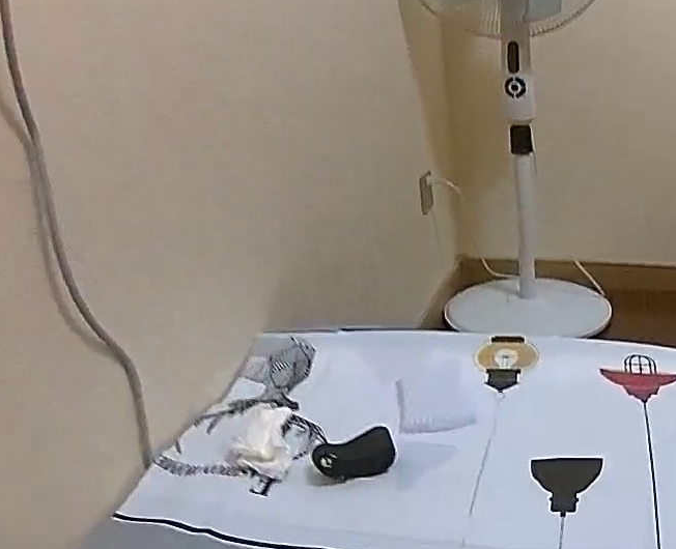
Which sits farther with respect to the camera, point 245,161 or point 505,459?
point 245,161

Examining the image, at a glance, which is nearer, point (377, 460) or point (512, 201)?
point (377, 460)

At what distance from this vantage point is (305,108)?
2.834 ft

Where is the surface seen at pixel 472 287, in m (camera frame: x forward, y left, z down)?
(1.609, -0.342, 0.030)

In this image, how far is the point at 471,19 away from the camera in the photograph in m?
1.265

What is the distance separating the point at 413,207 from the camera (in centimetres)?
134.8

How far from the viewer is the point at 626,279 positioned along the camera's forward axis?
157.7cm

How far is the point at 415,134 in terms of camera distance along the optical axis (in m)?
1.348

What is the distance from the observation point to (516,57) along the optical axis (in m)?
1.293

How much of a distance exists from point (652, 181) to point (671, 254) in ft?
0.672

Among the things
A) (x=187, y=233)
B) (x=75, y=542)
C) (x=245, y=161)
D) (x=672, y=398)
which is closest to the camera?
(x=75, y=542)

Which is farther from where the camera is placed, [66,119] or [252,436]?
[252,436]

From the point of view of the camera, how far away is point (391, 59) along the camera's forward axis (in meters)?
1.206

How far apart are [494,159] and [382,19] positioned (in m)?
0.589

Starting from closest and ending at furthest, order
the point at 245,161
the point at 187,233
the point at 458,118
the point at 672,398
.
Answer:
the point at 672,398
the point at 187,233
the point at 245,161
the point at 458,118

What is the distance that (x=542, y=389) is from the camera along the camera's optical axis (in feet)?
1.831

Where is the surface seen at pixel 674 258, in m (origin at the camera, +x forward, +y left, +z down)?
(1.518, -0.875, -0.071)

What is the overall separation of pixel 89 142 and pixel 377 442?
1.121ft

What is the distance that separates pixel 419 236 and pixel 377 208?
26.8 cm

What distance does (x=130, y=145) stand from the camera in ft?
1.764

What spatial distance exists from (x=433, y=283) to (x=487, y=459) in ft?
3.400

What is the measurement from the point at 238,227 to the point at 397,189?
0.596 m

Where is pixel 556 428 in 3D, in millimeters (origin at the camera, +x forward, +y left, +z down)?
(502, -183, 127)
